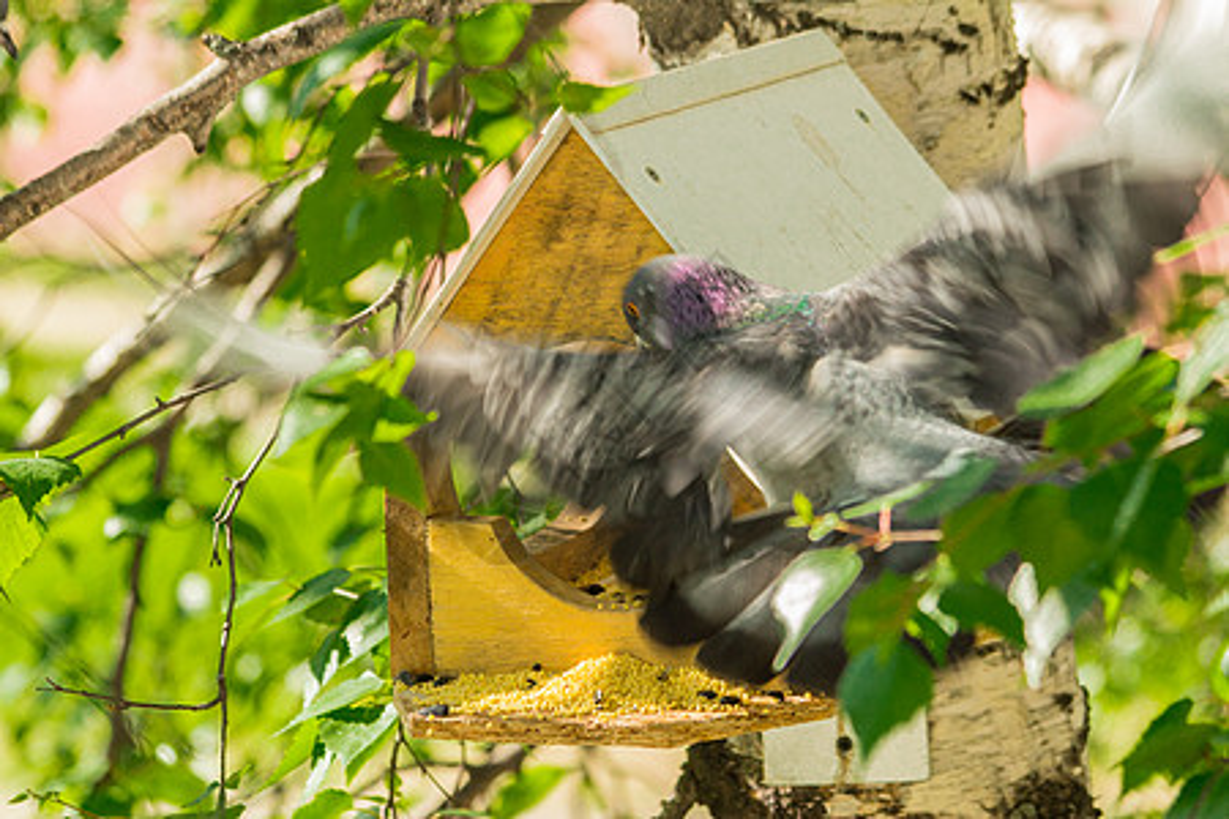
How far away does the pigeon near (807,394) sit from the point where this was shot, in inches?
Around 55.8in.
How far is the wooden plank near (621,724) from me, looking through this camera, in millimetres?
Around 1320mm.
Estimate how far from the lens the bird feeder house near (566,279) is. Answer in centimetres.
Around 157.8cm.
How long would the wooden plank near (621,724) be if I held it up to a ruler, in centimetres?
Around 23.1cm.
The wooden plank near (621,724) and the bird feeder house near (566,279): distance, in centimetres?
Around 36.2cm.
